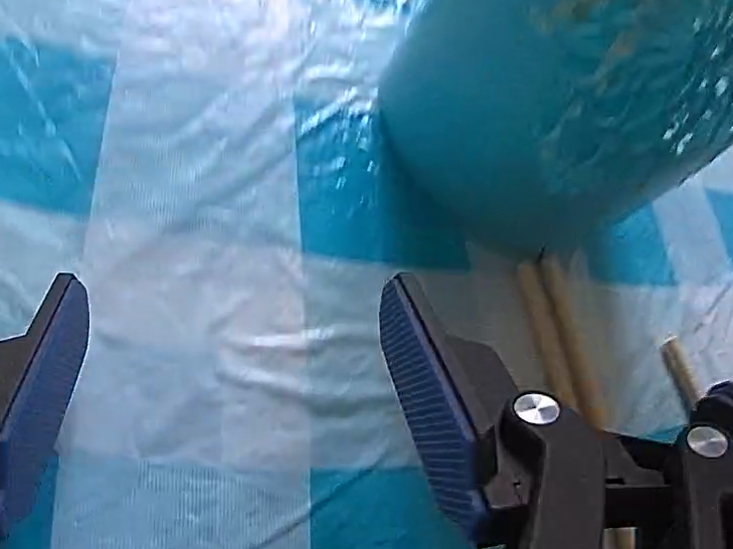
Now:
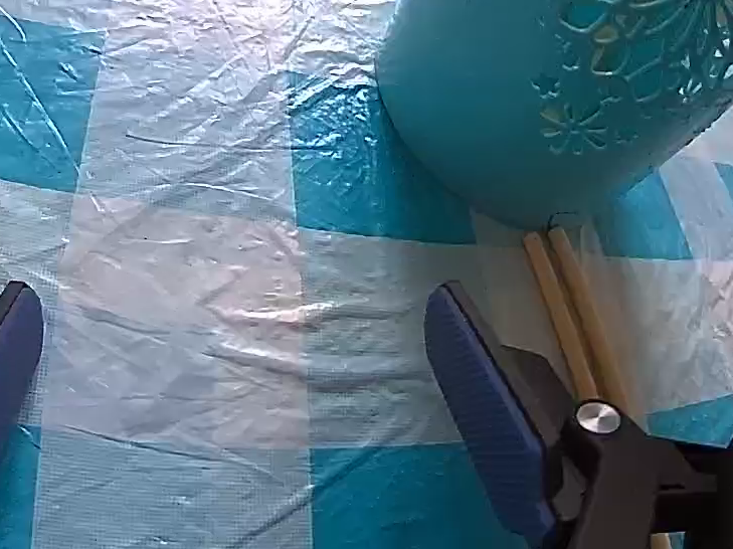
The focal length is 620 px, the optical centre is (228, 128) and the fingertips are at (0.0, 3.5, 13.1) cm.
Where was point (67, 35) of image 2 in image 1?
[80, 56]
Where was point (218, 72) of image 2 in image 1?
[227, 96]
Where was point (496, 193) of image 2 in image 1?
[491, 222]
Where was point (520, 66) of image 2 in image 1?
[522, 108]
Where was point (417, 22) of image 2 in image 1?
[423, 53]
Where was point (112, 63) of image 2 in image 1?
[123, 86]
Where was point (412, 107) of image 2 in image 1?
[414, 135]
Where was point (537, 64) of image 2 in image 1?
[539, 108]
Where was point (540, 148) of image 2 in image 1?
[537, 185]
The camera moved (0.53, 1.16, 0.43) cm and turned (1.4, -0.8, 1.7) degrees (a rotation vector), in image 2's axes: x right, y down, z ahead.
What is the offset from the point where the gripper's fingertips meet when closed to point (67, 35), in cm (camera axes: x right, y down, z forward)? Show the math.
Match in image 1: (80, 56)
Lens distortion: small
Without the rotation = (80, 56) rotated by (-1.4, 0.8, -1.7) degrees = (88, 76)
Shift in y = 76 − 35 = 41 px
Pixels from centre = 76 − 128 = -52 px
Depth = (focal length × move down − pixels from centre × move ahead) ÷ shift = (620 × 1.16 − (-52) × 0.43) ÷ 41 = (719.2 − (-22.36)) ÷ 41 = 741.56 ÷ 41 = 18.1 cm
Right of the camera = (x − centre x) × depth ÷ focal length = (67 − 228) × 18.1 ÷ 620 = -4.7 cm
Down from the camera = (y − centre y) × depth ÷ focal length = (35 − 128) × 18.1 ÷ 620 = -2.7 cm
From the fingertips = (right, down, depth) − fingertips = (-4.7, -2.7, 18.1) − (0.0, 3.5, 13.1) = (-4.7, -6.2, 5.0) cm
Would the fingertips close on that exact spot? no
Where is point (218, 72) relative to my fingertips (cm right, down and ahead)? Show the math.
Match in image 1: (227, 96)
Lens distortion: small
Without the rotation = (227, 96) rotated by (-1.4, 0.8, -1.7) degrees = (235, 111)
Shift in y = 111 − 72 = 39 px
Pixels from centre = 111 − 128 = -17 px
Depth = (focal length × move down − pixels from centre × move ahead) ÷ shift = (620 × 1.16 − (-17) × 0.43) ÷ 39 = (719.2 − (-7.31)) ÷ 39 = 726.51 ÷ 39 = 18.6 cm
Right of the camera = (x − centre x) × depth ÷ focal length = (218 − 228) × 18.6 ÷ 620 = -0.3 cm
Down from the camera = (y − centre y) × depth ÷ focal length = (72 − 128) × 18.6 ÷ 620 = -1.7 cm
From the fingertips = (right, down, depth) − fingertips = (-0.3, -1.7, 18.6) − (0.0, 3.5, 13.1) = (-0.3, -5.2, 5.5) cm
Would the fingertips close on that exact spot? no
